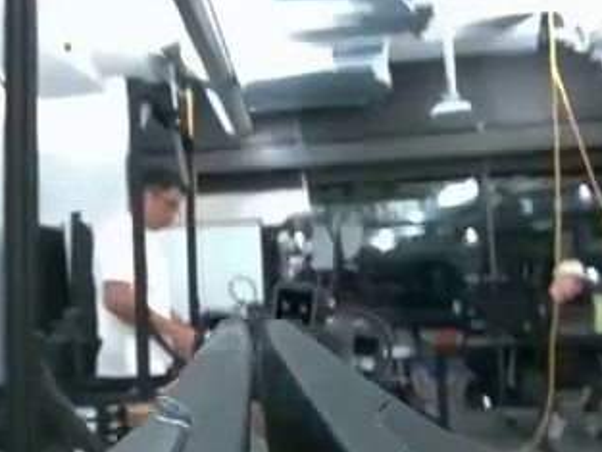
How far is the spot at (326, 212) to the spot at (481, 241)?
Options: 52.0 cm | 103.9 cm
103.9 cm
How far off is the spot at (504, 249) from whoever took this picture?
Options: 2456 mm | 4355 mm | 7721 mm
4355 mm
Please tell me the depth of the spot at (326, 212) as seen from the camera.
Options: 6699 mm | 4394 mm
4394 mm
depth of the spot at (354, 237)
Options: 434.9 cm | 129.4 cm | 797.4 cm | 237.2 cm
434.9 cm
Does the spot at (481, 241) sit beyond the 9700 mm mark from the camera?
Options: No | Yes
No
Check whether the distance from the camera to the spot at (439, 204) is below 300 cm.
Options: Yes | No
No
